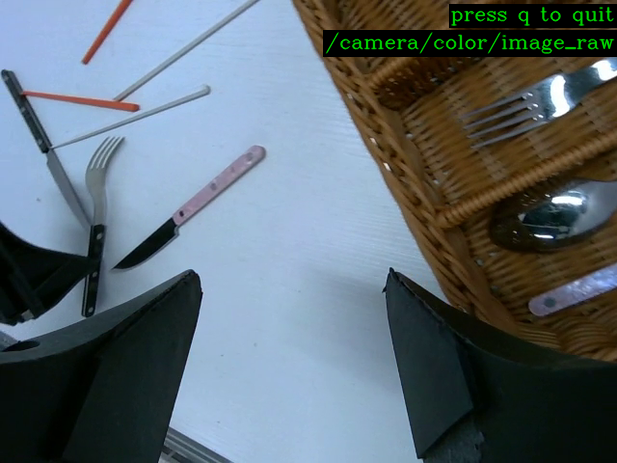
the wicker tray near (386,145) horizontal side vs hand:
right
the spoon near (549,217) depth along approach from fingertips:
6.7 centimetres
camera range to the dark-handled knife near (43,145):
42.8 centimetres
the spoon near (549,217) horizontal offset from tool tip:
right 14.7 centimetres
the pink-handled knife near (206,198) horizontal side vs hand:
left
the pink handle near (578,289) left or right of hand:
right
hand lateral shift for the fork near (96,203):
left 22.8 centimetres
